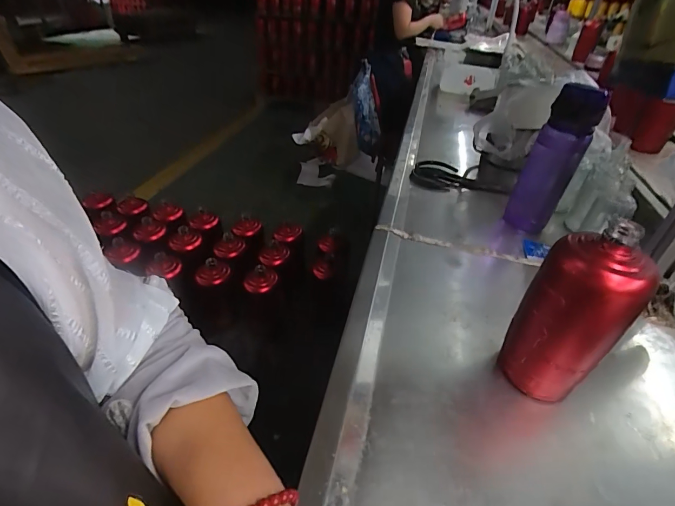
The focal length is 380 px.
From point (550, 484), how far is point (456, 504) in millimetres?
90

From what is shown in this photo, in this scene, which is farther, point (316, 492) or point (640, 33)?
point (640, 33)

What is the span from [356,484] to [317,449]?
0.041m

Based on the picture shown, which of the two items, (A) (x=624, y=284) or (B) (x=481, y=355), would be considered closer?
(A) (x=624, y=284)

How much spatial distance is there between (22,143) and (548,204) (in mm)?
645

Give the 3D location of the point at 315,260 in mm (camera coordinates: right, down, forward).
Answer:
(-55, 18, 944)

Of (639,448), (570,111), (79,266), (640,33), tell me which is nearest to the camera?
(79,266)

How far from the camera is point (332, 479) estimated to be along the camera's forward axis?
0.305m

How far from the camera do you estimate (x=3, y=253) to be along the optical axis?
0.616 feet

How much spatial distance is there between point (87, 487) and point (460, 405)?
31.1 centimetres

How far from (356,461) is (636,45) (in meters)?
0.506

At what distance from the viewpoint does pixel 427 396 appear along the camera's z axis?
38.6 cm

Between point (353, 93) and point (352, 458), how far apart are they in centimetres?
134.6

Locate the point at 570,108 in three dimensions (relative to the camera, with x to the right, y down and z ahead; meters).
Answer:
(0.341, -0.211, 0.558)

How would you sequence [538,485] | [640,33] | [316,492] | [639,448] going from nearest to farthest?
1. [316,492]
2. [538,485]
3. [639,448]
4. [640,33]

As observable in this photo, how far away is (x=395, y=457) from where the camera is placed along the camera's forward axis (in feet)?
1.085

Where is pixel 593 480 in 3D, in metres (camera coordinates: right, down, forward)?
(0.223, 0.199, 0.334)

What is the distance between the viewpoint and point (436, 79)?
1514mm

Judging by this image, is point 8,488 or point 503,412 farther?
point 503,412

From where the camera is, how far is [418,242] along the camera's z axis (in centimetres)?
60.6

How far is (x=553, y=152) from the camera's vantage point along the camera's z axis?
570 mm

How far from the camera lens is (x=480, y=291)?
1.729 ft

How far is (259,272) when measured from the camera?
827 mm
